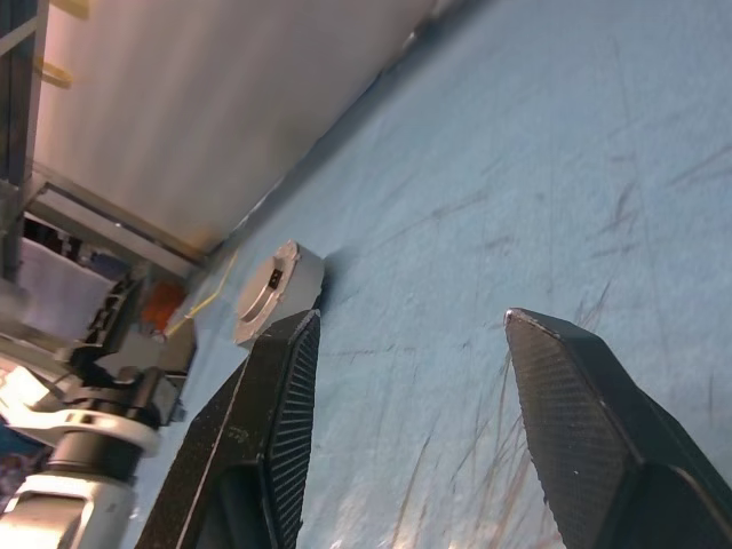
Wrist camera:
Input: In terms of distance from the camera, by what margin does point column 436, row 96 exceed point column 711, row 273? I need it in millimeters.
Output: 275 millimetres
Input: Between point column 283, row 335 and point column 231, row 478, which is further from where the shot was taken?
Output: Point column 283, row 335
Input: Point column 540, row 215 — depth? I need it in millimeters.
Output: 207 millimetres
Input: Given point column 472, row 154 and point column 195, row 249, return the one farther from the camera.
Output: Point column 195, row 249
